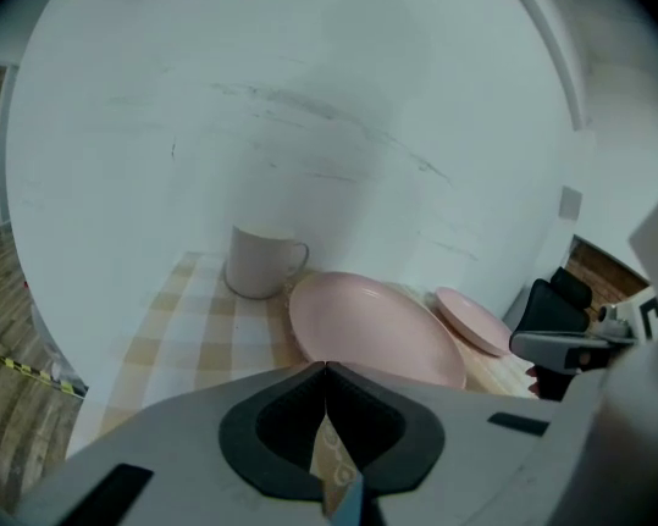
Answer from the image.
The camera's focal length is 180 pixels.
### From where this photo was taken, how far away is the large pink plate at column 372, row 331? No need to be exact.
About 26 centimetres.

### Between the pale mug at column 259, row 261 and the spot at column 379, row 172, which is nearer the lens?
The pale mug at column 259, row 261.

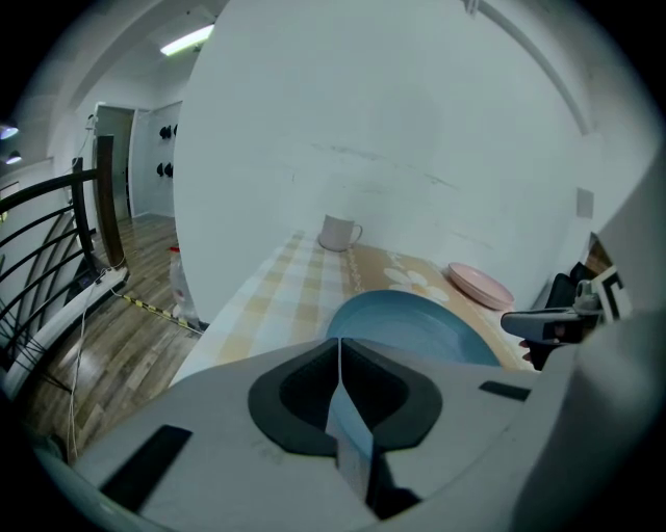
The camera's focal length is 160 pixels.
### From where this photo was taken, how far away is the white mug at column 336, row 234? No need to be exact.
About 41 centimetres.

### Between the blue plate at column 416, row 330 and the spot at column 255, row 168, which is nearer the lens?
The blue plate at column 416, row 330.

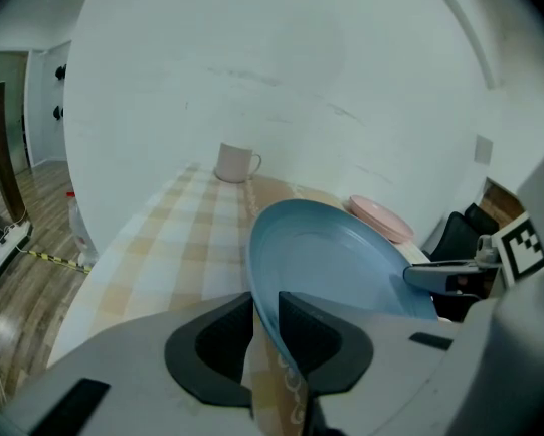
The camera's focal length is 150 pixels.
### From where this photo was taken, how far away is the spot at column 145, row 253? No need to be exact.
About 14 centimetres.

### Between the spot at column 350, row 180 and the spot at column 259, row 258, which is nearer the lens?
The spot at column 259, row 258.

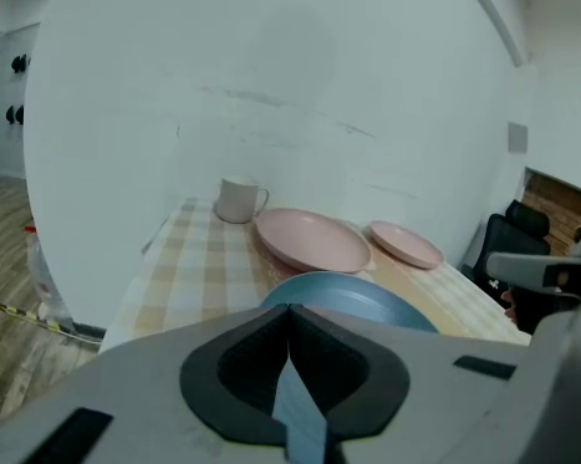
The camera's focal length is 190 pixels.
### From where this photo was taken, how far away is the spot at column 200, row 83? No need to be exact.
About 33 centimetres.

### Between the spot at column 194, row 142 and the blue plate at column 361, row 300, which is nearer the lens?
The blue plate at column 361, row 300.

